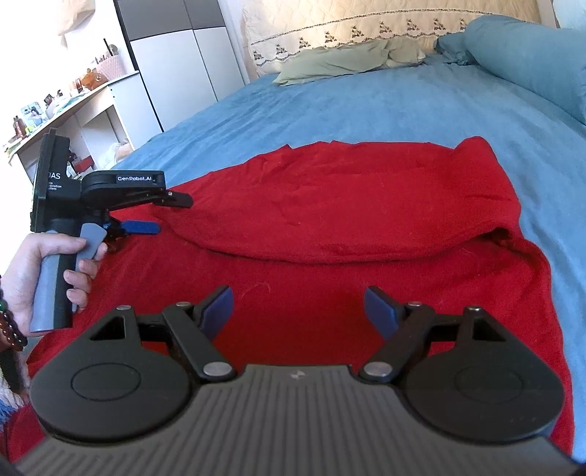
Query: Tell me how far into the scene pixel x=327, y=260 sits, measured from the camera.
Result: roughly 18.8 centimeters
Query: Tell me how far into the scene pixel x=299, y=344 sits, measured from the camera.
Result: roughly 14.6 centimeters
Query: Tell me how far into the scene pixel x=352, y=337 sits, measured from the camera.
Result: roughly 14.1 centimeters
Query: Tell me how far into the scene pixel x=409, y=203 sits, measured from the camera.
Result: roughly 20.9 centimeters
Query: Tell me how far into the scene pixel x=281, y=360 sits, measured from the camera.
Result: roughly 14.2 centimeters
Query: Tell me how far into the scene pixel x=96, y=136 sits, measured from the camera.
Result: roughly 102.8 centimeters
